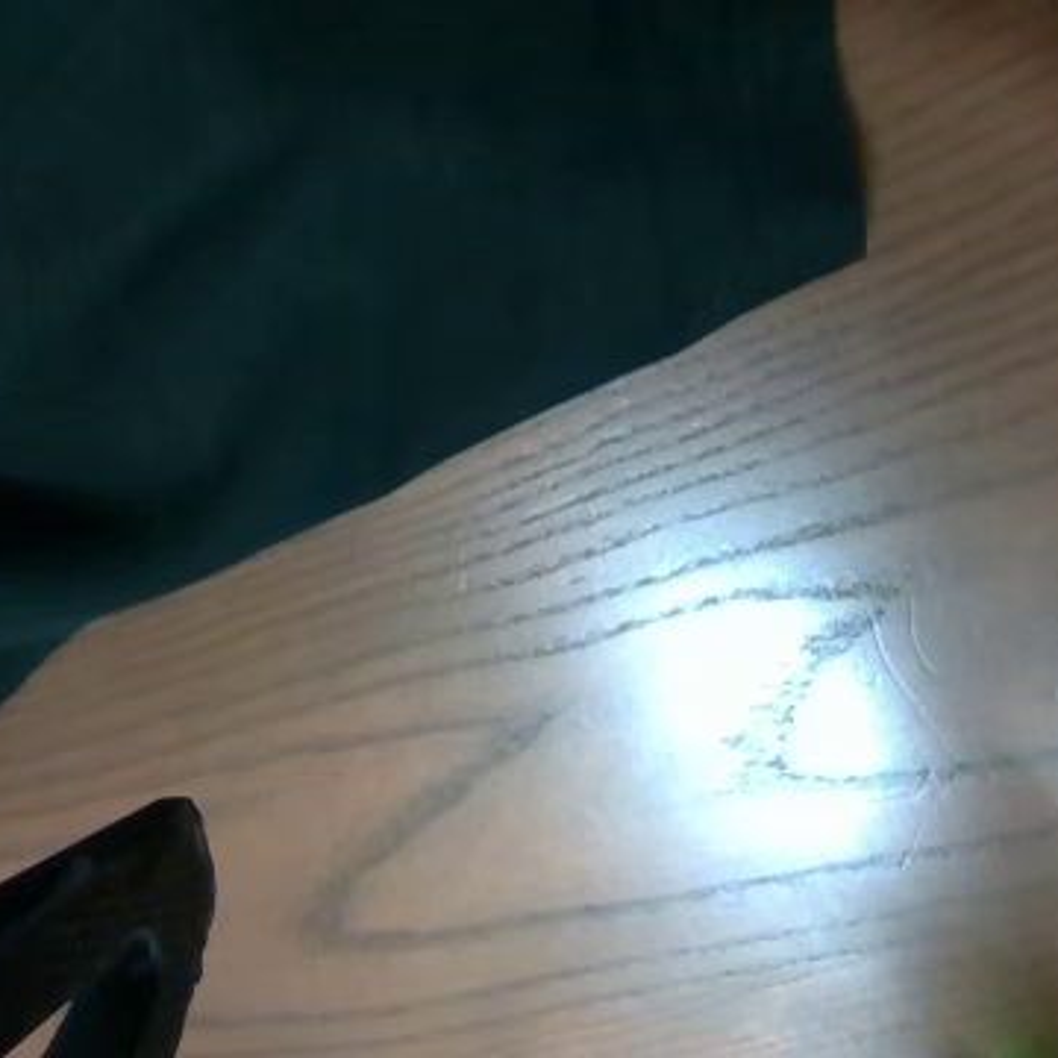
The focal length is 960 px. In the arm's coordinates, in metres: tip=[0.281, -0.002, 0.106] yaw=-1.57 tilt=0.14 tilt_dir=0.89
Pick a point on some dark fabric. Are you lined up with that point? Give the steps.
Dark fabric: pixel (186, 251)
Where the gripper would land: (733, 499)
Error right in the picture ~ -0.115 m
Error up in the picture ~ 0.051 m
Picture right, in the arm's axes = (cos(yaw), sin(yaw)) = (cos(-1.57), sin(-1.57)) = (0.001, -1.000)
Picture up, in the arm's axes = (-sin(yaw), cos(yaw)) = (1.000, 0.001)
Move = error right * picture right + error up * picture up = -0.115 * (0.001, -1.000) + 0.051 * (1.000, 0.001) = (0.051, 0.115) m
New position = tip + move = (0.281, -0.002) + (0.051, 0.115) = (0.332, 0.113) m
Length of the move = sqrt(0.051**2 + 0.115**2) = 0.126 m
Lined up (within 0.02 m)? 0.126 >= 0.02, so no
